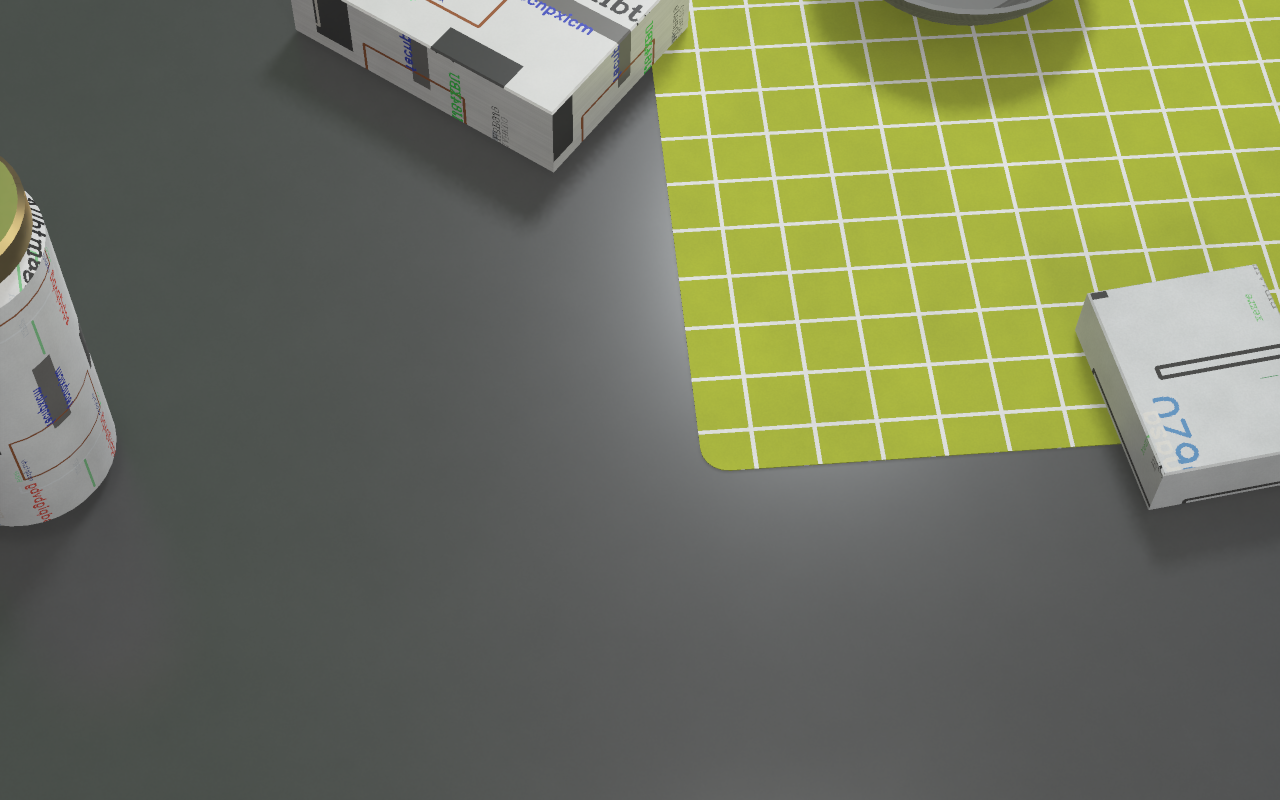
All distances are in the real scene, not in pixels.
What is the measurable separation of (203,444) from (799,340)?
23.6cm

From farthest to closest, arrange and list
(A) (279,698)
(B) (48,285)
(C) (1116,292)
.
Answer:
(C) (1116,292) → (A) (279,698) → (B) (48,285)

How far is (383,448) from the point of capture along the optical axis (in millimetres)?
815

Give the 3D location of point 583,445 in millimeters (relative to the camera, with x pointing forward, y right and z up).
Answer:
(817, -22, -17)

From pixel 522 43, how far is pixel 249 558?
24.5 cm

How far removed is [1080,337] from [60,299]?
392mm

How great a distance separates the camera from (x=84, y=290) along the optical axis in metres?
0.853

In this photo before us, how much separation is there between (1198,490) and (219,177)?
0.415 meters

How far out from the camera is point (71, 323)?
0.736m

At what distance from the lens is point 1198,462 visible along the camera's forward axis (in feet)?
2.581

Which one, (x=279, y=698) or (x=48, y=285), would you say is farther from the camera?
(x=279, y=698)

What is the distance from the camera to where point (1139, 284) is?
83.2 centimetres

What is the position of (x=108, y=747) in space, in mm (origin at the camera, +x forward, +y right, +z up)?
(745, -186, -122)

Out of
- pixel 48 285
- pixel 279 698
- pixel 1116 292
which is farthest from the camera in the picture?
pixel 1116 292

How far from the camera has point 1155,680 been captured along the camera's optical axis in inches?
30.21

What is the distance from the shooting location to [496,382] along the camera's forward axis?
832 millimetres

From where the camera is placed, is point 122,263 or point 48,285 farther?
point 122,263

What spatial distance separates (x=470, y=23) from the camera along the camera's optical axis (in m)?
0.884

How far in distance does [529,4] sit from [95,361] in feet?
0.762

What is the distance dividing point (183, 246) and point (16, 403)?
0.156 metres

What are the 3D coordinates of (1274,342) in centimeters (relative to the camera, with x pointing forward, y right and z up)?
(81.7, 24.4, 2.2)

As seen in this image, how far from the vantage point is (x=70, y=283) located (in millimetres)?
855

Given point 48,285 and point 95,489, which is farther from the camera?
point 95,489
